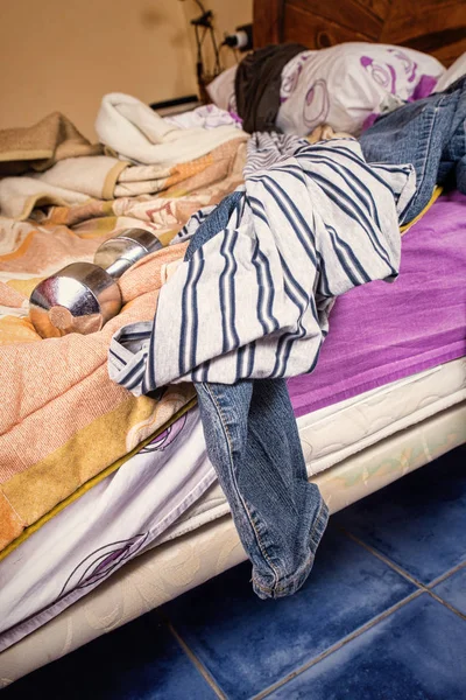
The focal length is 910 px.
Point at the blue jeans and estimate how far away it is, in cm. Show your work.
Pixel: (262, 462)
Edge pixels: (206, 221), (290, 592)
Size in the image = sqrt((290 - 206)**2 + (592 - 221)**2) = 380 px
True size ~ 58.8 cm
Distance from the camera = focal length * true size / size in the image = 910 * 58.8 / 380 = 140.8 cm
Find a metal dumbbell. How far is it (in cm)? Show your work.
Pixel: (87, 287)
Edge pixels: (36, 330), (152, 233)
Size in the image = sqrt((152 - 36)**2 + (330 - 233)**2) = 151 px
True size ~ 24.7 cm
Distance from the camera = focal length * true size / size in the image = 910 * 24.7 / 151 = 148.9 cm
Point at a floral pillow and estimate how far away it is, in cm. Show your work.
Pixel: (343, 86)
Edge pixels: (217, 103), (443, 70)
Size in the image = sqrt((443 - 217)**2 + (103 - 70)**2) = 228 px
True size ~ 58.3 cm
Distance from the camera = focal length * true size / size in the image = 910 * 58.3 / 228 = 232.7 cm
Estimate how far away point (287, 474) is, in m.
1.45
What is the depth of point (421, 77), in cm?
231.8
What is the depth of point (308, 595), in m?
1.76
